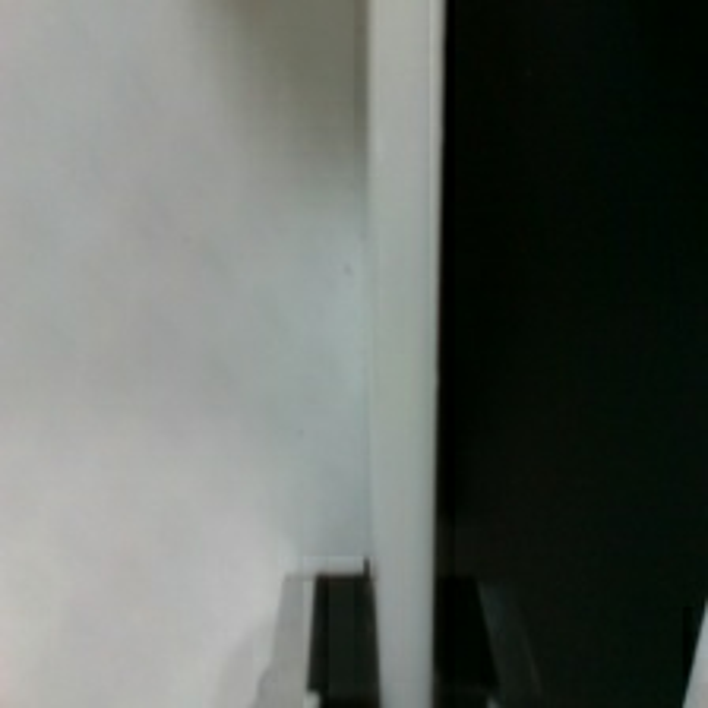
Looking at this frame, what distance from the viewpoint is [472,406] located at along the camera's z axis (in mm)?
106

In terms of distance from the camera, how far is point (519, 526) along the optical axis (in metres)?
0.112

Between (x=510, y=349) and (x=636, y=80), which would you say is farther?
(x=510, y=349)

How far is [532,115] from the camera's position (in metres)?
0.086

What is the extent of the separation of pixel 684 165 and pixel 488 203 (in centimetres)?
3.3

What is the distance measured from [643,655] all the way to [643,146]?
5.9 centimetres

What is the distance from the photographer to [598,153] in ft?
0.278

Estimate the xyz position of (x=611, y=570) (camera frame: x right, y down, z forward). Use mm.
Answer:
(51, 25, 101)

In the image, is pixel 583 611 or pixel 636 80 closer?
pixel 636 80

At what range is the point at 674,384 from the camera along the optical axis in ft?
0.306

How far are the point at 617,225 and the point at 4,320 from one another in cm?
11.4

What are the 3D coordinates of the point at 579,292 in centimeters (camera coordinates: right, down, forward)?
(3.9, -0.6, 8.9)

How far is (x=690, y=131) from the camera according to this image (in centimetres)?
8.5

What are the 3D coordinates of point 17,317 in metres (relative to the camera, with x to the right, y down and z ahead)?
(-0.066, -0.003, 0.097)

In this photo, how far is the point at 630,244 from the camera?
0.289 feet

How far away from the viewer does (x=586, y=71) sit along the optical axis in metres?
0.082

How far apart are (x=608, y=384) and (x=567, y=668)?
0.147 ft

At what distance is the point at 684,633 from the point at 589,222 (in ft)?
0.182

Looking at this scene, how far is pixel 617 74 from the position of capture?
3.26 inches

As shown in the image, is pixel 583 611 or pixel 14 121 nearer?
pixel 14 121

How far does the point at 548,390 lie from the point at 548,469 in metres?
0.014
